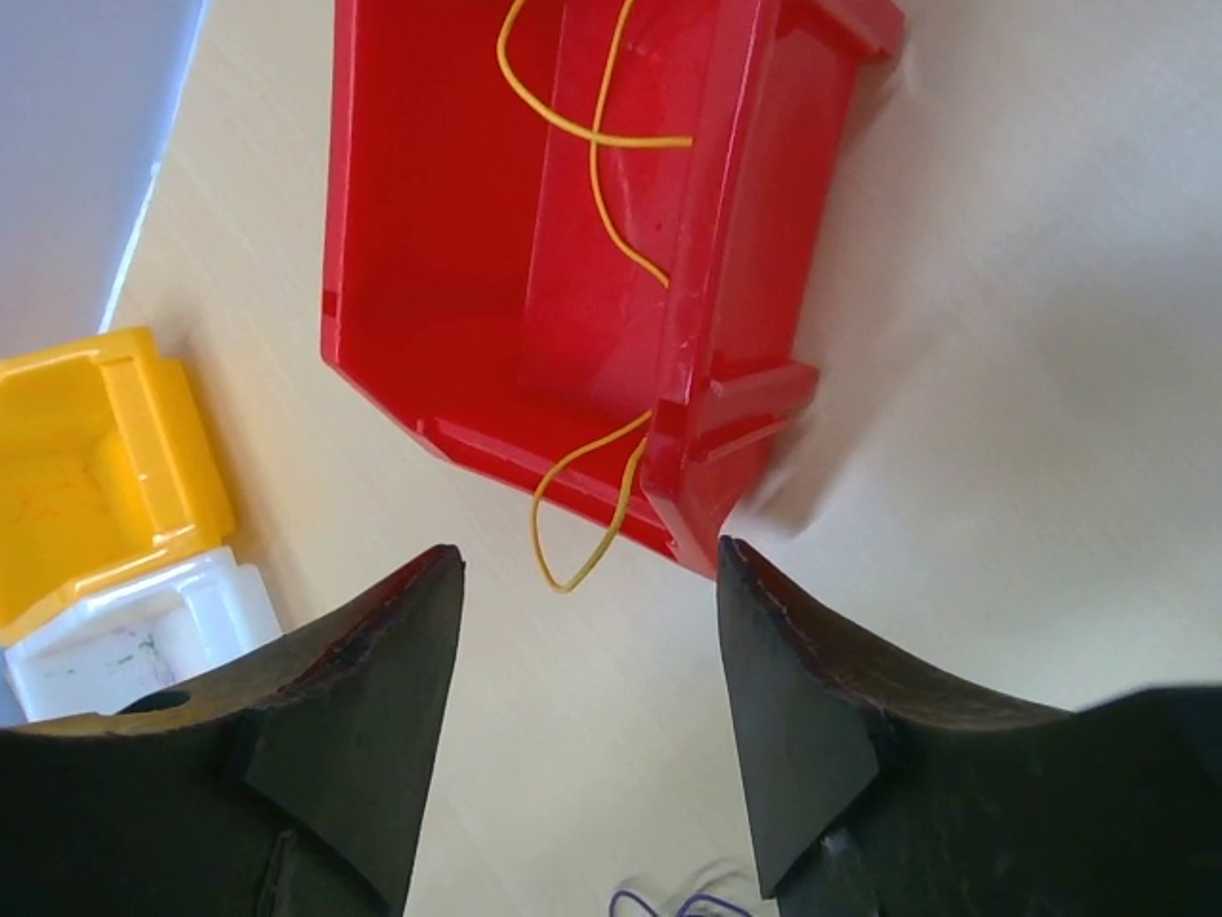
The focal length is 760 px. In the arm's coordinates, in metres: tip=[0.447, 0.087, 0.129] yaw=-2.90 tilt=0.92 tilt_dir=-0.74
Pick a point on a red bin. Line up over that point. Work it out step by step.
Red bin: pixel (485, 310)
Going straight down, the gripper lands at: (689, 524)
Offset right in the picture ≈ -0.098 m
Offset up in the picture ≈ 0.055 m
Picture right, in the arm's axes = (cos(yaw), sin(yaw)) = (cos(-2.90), sin(-2.90)) = (-0.971, -0.239)
Picture up, in the arm's axes = (-sin(yaw), cos(yaw)) = (0.239, -0.971)
Move = offset right × picture right + offset up × picture up = -0.098 × (-0.971, -0.239) + 0.055 × (0.239, -0.971) = (0.108, -0.030) m
Target = tip + move = (0.447, 0.087) + (0.108, -0.030) = (0.555, 0.057) m
Distance to move = √(0.108² + (-0.030)²) = 0.112 m
Lined up already (within 0.02 m)? 0.112 ≥ 0.02, so no
